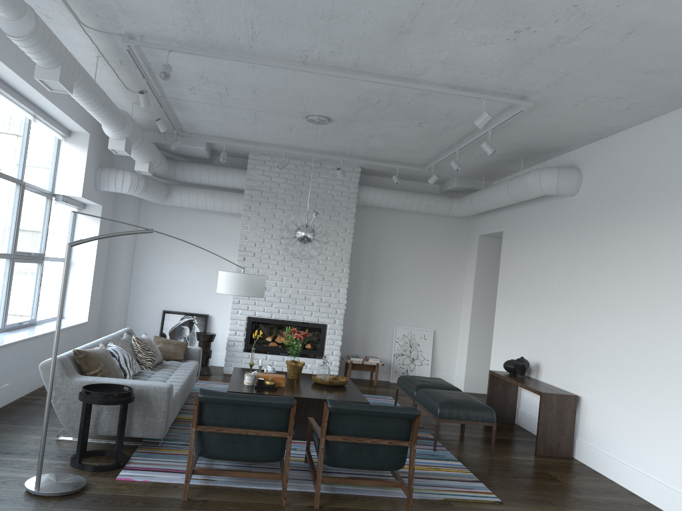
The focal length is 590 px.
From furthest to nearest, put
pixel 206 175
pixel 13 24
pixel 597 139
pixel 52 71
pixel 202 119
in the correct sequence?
1. pixel 206 175
2. pixel 202 119
3. pixel 597 139
4. pixel 52 71
5. pixel 13 24

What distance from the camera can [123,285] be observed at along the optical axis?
8.71 meters

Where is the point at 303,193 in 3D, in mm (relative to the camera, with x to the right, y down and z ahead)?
(-553, -915, 8676)

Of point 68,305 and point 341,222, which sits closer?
point 68,305

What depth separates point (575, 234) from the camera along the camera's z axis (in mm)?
6344

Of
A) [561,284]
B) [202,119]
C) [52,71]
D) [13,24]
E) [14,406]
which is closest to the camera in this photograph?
[13,24]

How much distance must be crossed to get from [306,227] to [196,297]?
354cm

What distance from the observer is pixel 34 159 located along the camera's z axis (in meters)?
31.7

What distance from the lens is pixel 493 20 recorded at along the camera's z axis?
12.2 feet

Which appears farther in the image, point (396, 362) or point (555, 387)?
point (396, 362)

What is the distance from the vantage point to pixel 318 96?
18.5 feet

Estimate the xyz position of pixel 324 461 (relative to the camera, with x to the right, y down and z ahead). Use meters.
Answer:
(-0.11, 1.40, 4.02)

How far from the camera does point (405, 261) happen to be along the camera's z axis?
947cm

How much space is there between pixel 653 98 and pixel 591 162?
4.85ft

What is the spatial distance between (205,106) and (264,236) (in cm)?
258

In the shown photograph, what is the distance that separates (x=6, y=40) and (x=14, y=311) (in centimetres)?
2985

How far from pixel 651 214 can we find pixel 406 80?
7.93 ft

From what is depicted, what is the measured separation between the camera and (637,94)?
15.5 feet

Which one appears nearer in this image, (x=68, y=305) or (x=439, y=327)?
(x=68, y=305)

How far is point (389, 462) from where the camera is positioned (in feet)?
13.3

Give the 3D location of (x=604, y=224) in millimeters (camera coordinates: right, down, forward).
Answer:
(2594, -305, 5816)

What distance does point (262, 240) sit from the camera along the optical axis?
338 inches

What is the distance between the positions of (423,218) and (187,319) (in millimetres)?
4015
